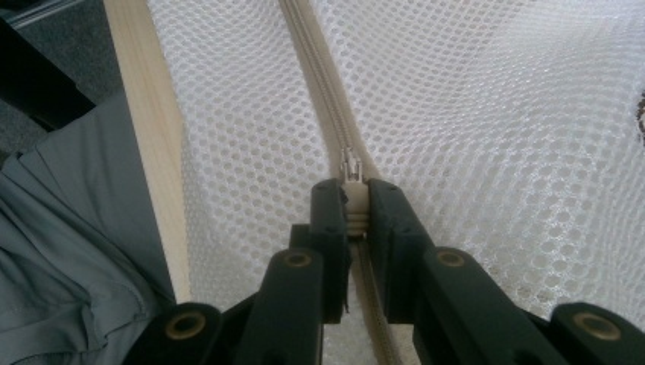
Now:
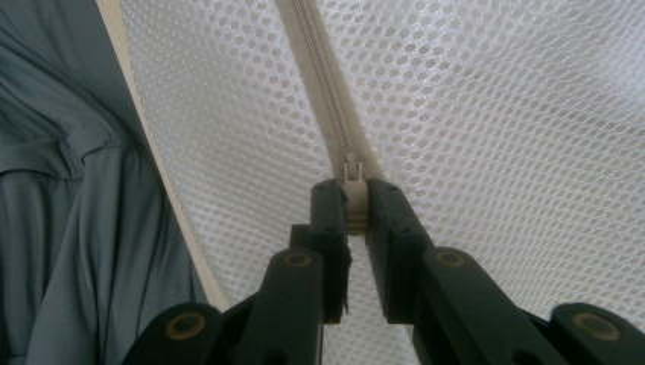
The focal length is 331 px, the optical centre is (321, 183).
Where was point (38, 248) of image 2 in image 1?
out of view
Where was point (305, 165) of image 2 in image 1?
moved
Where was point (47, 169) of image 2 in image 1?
[65, 346]
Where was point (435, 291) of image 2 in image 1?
on the gripper
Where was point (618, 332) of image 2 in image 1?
on the gripper
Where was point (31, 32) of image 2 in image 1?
[75, 192]
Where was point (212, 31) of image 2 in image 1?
hidden
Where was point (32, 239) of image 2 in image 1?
out of view
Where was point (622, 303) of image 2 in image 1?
out of view
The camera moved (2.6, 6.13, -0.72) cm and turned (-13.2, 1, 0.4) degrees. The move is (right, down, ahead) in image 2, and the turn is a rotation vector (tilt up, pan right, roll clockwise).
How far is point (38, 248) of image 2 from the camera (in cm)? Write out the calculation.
Same point in image 1: out of view, so can't triangulate
Depth ≈ 21.1 cm
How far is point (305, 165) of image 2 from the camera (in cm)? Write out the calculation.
Same point in image 1: it moved, so can't triangulate
Depth ≈ 10.8 cm
